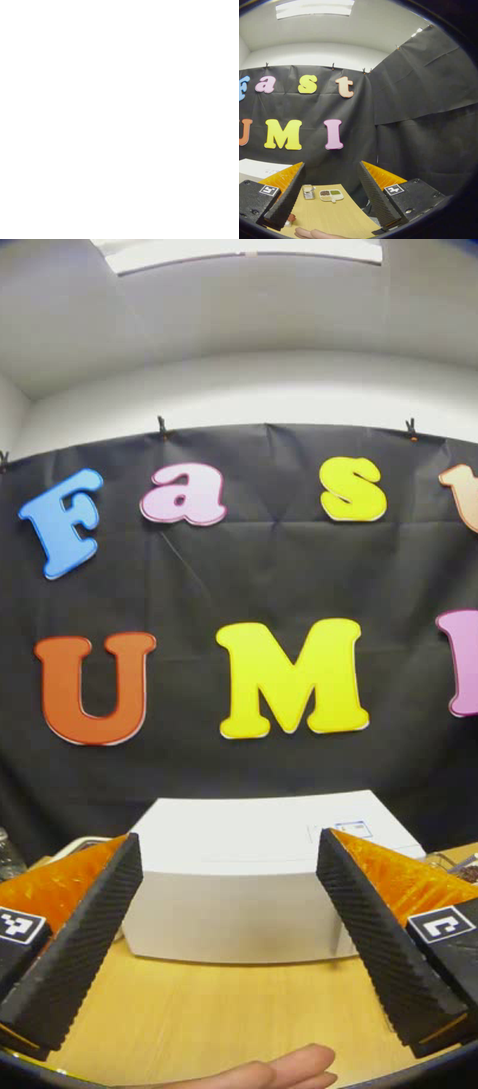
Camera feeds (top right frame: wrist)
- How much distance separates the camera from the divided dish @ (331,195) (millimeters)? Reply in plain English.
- The divided dish @ (331,195) lies at roughly 542 mm from the camera.
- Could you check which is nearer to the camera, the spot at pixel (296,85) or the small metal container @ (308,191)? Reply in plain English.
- For the spot at pixel (296,85) versus the small metal container @ (308,191), closer to the camera is the small metal container @ (308,191).
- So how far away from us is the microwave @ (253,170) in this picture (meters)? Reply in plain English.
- Relative to the camera, the microwave @ (253,170) sits at a depth of 0.301 m.
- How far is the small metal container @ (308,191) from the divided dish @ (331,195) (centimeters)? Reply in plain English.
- A string stretched from the small metal container @ (308,191) to the divided dish @ (331,195) would measure 16.8 cm.
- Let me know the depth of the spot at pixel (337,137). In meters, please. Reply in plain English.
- The camera is separated from the spot at pixel (337,137) by 0.899 m.
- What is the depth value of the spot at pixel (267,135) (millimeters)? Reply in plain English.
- The spot at pixel (267,135) is at a depth of 664 mm.
